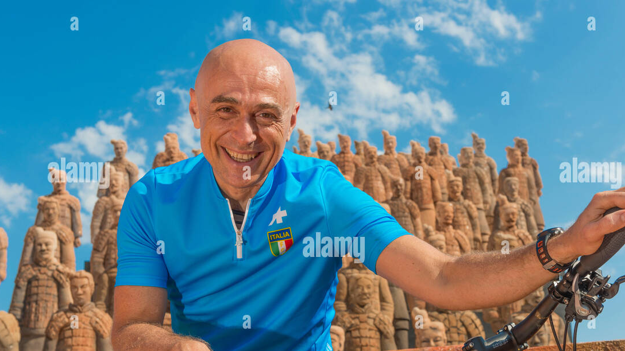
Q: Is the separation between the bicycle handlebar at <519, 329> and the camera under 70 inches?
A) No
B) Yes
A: B
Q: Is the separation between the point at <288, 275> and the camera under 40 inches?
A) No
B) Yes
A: A
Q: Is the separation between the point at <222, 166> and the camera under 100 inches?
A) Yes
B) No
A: A
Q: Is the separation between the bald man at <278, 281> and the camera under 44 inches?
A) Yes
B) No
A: B
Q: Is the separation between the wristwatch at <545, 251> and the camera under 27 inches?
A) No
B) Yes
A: A
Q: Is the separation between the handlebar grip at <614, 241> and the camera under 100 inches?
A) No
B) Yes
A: B
